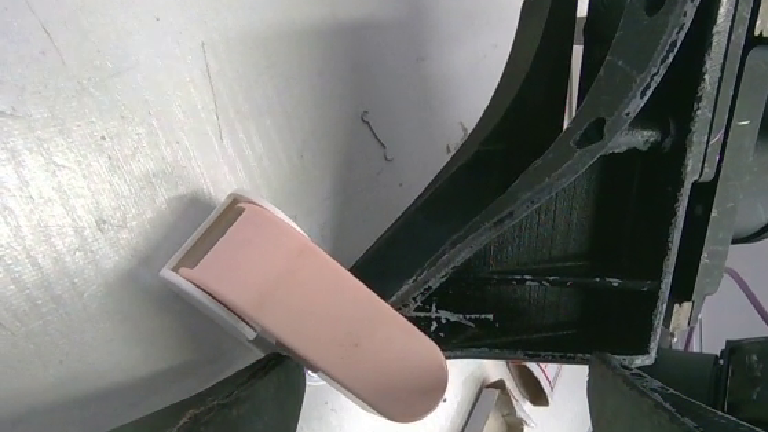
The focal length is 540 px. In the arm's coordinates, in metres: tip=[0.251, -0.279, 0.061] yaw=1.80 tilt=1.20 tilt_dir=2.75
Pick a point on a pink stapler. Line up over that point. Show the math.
Pink stapler: pixel (249, 266)
Spot straight below the gripper: (441, 363)
Offset right in the picture ≈ -0.052 m
Offset up in the picture ≈ 0.025 m
Picture right, in the arm's axes = (cos(yaw), sin(yaw)) = (cos(1.80), sin(1.80)) = (-0.227, 0.974)
Picture up, in the arm's axes = (-sin(yaw), cos(yaw)) = (-0.974, -0.227)
Move = offset right * picture right + offset up * picture up = -0.052 * (-0.227, 0.974) + 0.025 * (-0.974, -0.227) = (-0.013, -0.056) m
Goal = tip + move = (0.251, -0.279) + (-0.013, -0.056) = (0.238, -0.335) m
Length of the move = sqrt((-0.013)^2 + (-0.056)^2) = 0.057 m
Lined up before the move (within 0.02 m)? 0.057 >= 0.02, so no
